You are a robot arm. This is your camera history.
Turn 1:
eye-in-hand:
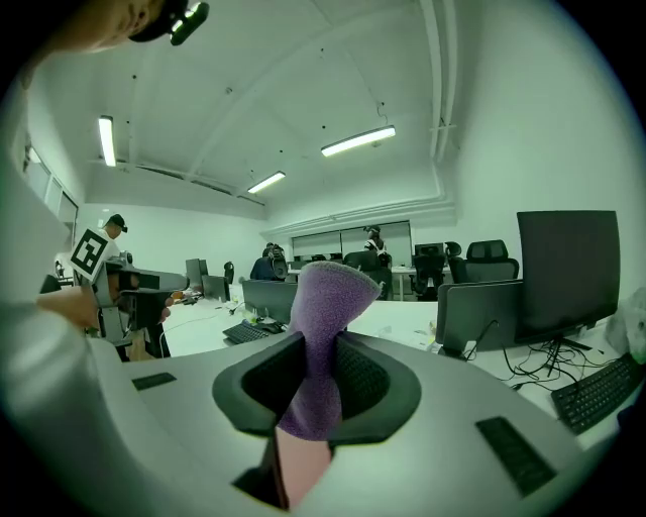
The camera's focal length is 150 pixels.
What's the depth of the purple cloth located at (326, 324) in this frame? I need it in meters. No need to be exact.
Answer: 0.1
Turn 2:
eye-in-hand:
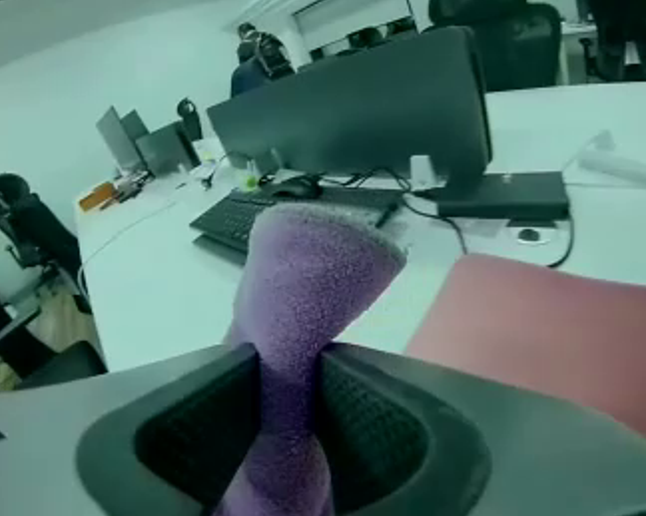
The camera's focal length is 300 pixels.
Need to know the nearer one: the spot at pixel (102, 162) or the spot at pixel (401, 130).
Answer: spot at pixel (401, 130)
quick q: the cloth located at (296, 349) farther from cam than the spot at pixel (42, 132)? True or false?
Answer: False
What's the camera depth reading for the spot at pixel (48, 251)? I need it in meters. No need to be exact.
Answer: 1.1
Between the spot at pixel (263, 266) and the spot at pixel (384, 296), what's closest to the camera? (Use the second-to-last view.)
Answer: spot at pixel (384, 296)
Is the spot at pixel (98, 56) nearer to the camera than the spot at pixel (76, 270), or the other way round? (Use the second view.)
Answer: spot at pixel (76, 270)
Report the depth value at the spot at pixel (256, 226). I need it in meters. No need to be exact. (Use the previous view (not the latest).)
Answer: 4.9
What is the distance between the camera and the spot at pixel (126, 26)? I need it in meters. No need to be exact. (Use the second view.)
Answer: 2.7
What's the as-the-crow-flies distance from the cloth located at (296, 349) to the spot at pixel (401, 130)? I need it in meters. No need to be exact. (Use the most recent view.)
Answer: 0.5
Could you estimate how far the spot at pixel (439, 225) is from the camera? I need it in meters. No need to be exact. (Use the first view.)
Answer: 2.7
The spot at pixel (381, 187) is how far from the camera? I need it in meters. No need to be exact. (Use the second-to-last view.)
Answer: 3.1
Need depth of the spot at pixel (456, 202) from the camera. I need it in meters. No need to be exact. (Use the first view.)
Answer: 2.4
